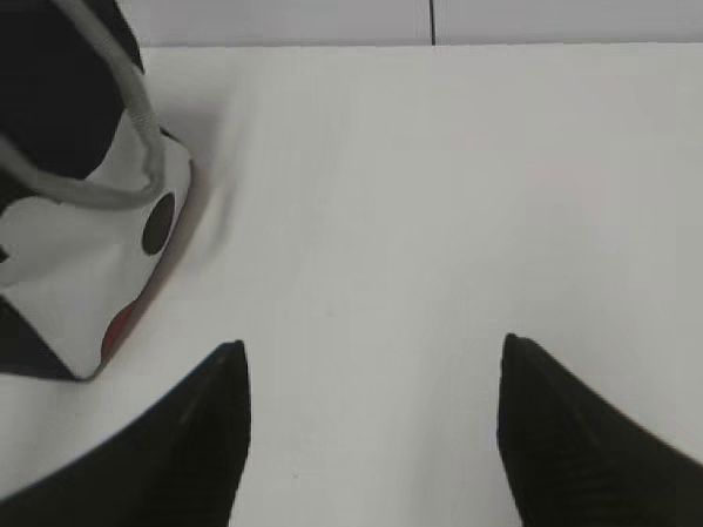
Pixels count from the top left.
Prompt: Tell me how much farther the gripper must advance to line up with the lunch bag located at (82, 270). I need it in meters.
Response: 0.240 meters

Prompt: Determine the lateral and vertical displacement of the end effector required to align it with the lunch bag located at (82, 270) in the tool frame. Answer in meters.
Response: left by 0.181 meters and down by 0.086 meters

